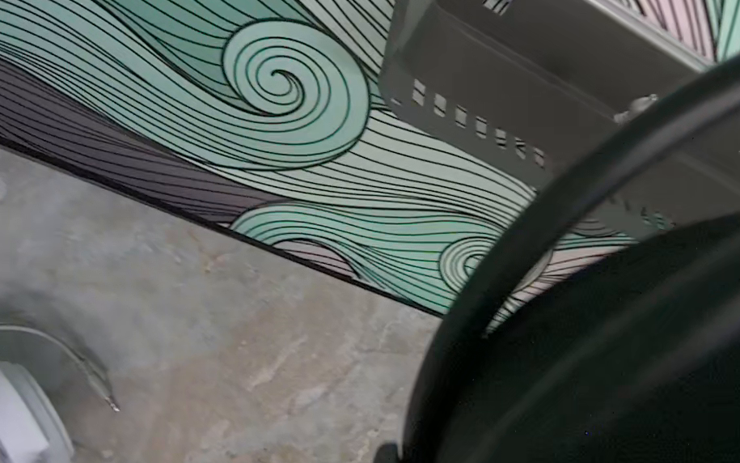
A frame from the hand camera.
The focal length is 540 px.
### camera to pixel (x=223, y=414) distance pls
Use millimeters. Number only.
513

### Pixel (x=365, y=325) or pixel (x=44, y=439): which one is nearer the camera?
pixel (x=44, y=439)

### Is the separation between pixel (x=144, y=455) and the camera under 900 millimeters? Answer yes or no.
Yes.

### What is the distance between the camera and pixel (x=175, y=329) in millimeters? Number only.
531

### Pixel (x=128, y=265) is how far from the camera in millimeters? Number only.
542

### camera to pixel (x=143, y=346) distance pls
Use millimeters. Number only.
513

